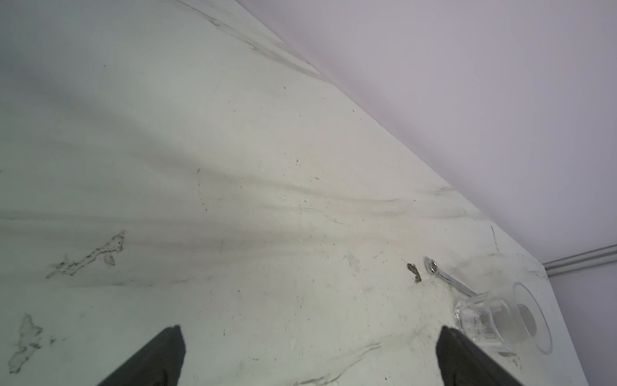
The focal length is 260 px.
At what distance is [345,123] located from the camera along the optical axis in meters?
0.458

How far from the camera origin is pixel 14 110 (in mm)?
199

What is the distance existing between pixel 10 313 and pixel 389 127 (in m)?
0.574

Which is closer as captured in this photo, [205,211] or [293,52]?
[205,211]

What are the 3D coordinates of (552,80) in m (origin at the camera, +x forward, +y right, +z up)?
(0.434, 0.415, 0.179)

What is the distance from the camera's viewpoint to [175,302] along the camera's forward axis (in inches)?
7.91

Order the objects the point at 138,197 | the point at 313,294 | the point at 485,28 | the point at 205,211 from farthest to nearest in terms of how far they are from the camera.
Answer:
1. the point at 485,28
2. the point at 313,294
3. the point at 205,211
4. the point at 138,197

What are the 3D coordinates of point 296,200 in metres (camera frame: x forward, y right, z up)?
(0.315, -0.014, -0.009)

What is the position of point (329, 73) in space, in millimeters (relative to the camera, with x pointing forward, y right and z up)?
(511, 40, 219)

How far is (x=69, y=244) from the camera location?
18.2 centimetres

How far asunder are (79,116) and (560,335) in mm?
937

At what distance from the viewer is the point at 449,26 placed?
1.368ft

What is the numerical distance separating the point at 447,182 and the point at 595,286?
0.512 m

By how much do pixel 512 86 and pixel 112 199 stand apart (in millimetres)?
602

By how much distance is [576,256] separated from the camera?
2.330 feet

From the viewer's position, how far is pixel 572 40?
39.3 cm

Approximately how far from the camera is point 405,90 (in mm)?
502

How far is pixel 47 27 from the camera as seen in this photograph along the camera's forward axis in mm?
241

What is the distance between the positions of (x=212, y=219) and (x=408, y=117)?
450 millimetres

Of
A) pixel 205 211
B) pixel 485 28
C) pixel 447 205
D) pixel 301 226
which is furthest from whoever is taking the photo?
pixel 447 205

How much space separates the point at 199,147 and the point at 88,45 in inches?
5.28

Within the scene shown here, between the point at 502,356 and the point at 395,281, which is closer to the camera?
the point at 395,281

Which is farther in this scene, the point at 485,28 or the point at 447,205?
the point at 447,205
